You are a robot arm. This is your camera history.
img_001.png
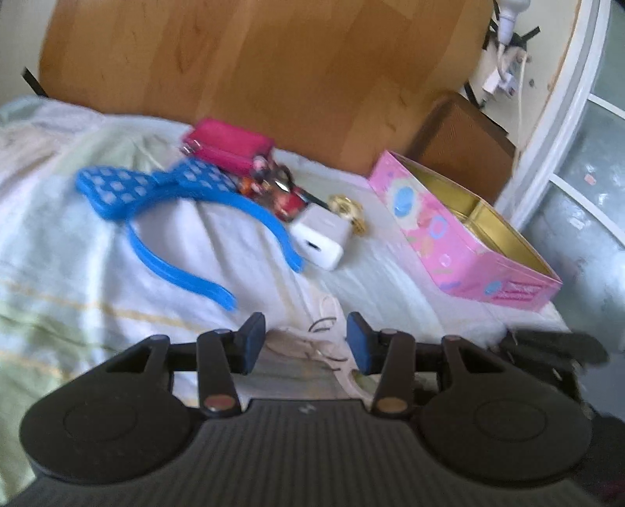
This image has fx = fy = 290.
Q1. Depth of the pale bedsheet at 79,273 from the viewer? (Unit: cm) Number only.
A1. 13.9

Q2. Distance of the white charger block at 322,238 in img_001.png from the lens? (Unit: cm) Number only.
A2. 24.3

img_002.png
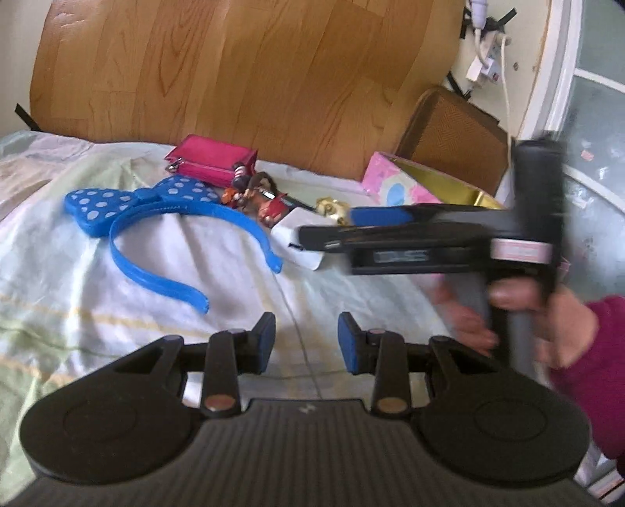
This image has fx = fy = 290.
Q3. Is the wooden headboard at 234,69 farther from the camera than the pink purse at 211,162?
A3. yes

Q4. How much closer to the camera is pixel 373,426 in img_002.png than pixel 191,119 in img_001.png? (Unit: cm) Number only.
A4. 35.9

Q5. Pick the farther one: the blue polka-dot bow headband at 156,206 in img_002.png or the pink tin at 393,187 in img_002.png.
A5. pink tin

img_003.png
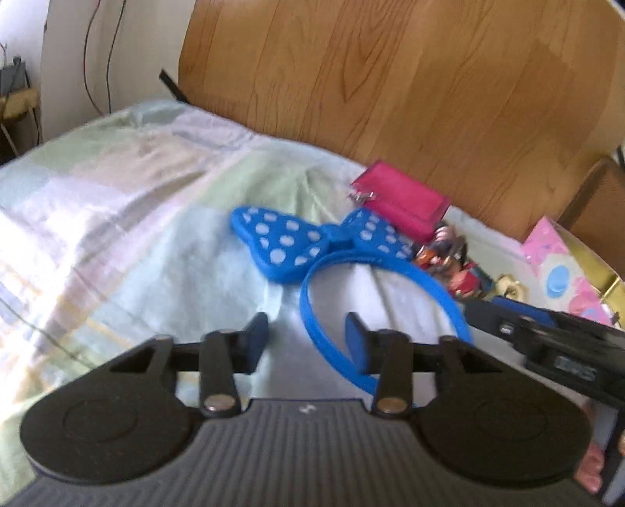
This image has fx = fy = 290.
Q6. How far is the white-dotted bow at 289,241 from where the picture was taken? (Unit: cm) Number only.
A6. 20.7

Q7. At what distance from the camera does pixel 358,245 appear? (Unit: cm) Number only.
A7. 23.5

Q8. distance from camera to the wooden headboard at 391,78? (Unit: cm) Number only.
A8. 33.8

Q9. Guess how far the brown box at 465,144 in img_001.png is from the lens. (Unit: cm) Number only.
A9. 53.6

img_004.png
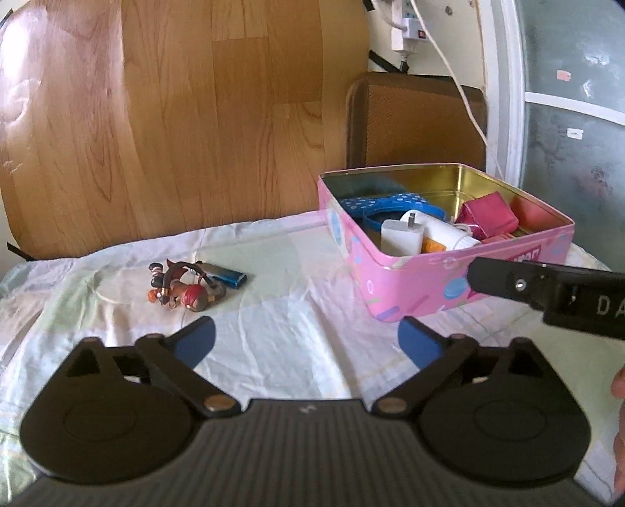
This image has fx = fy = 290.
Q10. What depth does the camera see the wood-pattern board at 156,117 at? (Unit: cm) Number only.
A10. 38.7

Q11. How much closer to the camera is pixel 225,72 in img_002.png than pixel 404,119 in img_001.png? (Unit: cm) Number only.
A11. 12.0

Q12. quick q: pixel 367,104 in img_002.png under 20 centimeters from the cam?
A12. no

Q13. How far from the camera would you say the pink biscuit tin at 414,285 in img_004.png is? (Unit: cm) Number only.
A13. 24.5

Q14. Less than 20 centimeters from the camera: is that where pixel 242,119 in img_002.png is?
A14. no

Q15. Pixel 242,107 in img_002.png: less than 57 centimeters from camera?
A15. yes

